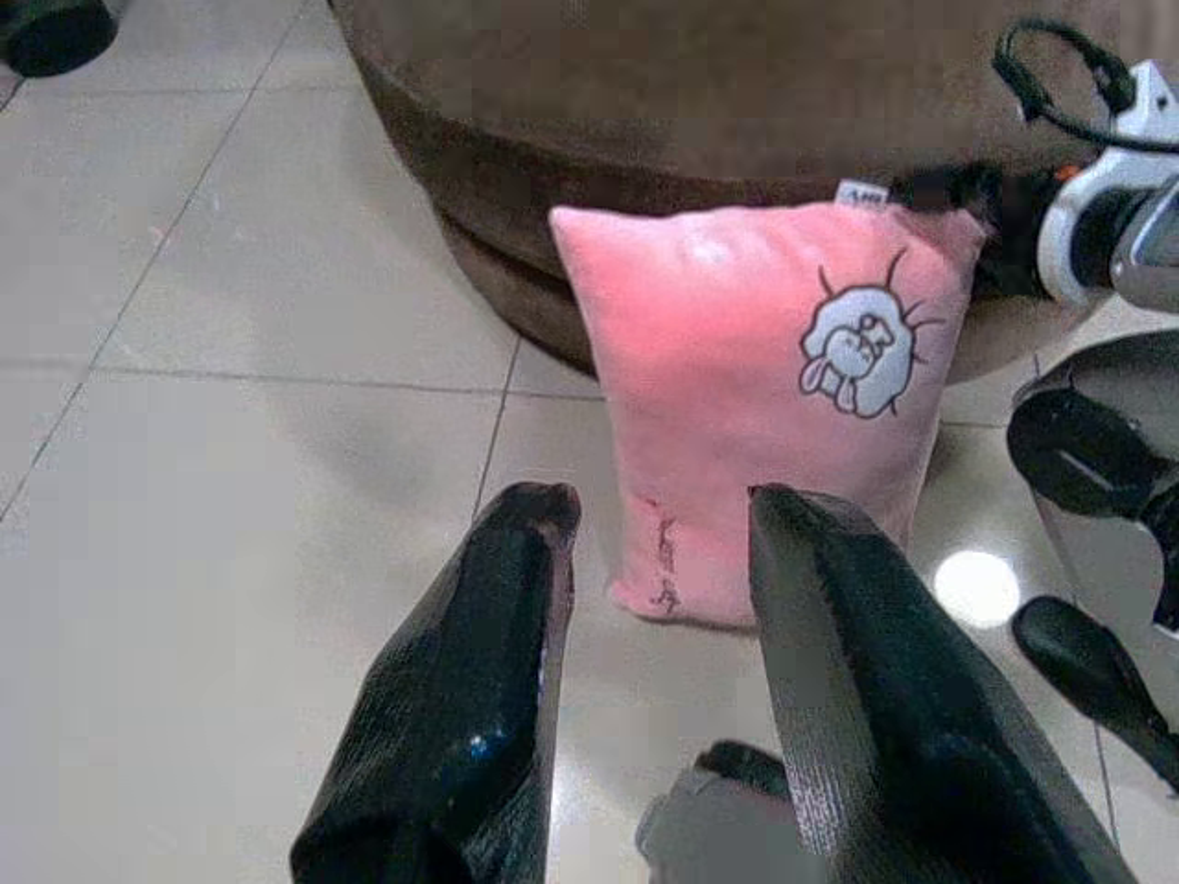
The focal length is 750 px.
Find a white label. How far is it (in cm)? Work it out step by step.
Location: (861, 194)
Endpoints: (836, 190), (887, 198)
Apparent span = sqrt((887 - 836)^2 + (198 - 190)^2) = 52 px
Real span ≈ 3.1 cm
Distance from the camera = focal length * real span / apparent span = 750 * 3.1 / 52 = 44.7 cm
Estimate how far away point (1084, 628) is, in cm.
63.2
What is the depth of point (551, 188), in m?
0.56
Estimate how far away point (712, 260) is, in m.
0.47
